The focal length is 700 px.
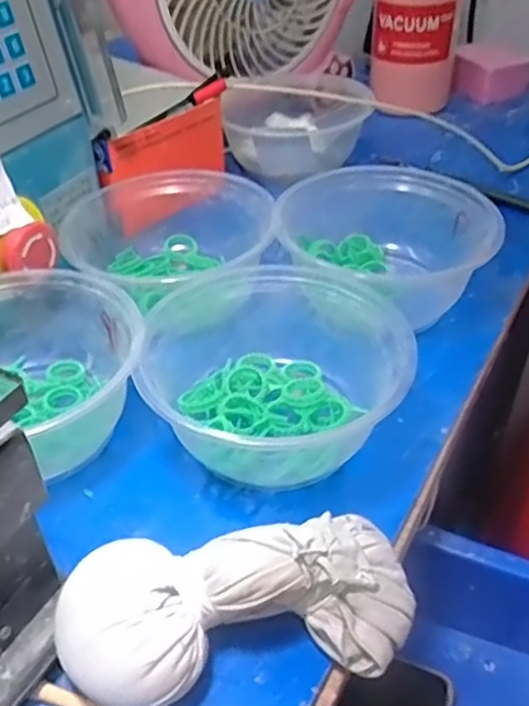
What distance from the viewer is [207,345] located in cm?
40.2

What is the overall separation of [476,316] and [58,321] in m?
0.262

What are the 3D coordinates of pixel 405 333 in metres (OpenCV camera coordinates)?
(0.069, -0.009, 0.346)

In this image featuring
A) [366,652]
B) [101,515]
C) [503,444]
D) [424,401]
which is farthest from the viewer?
[503,444]

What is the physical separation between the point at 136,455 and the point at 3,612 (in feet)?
0.396

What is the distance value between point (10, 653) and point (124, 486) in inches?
4.02

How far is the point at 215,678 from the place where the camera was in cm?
27.3

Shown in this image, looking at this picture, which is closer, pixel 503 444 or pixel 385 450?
pixel 385 450

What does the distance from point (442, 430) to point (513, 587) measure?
0.327ft

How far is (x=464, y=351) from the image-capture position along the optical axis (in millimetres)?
426

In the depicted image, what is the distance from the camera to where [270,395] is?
0.376m

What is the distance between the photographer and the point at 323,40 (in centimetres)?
67.4

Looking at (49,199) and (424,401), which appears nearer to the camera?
(424,401)

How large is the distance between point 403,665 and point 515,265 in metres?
0.274

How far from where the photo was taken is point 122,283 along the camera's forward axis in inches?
15.16

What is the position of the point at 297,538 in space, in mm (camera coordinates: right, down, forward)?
(13, 74, 273)

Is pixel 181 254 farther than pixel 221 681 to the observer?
Yes

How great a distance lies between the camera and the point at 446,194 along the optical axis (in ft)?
1.524

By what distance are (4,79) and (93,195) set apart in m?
0.099

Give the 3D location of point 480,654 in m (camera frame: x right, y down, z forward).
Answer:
(0.129, 0.181, 0.414)

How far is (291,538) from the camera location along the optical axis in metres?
0.274

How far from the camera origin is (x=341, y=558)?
0.896 feet

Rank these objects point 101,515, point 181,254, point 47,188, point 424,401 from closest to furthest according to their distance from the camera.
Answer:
point 101,515 < point 424,401 < point 47,188 < point 181,254
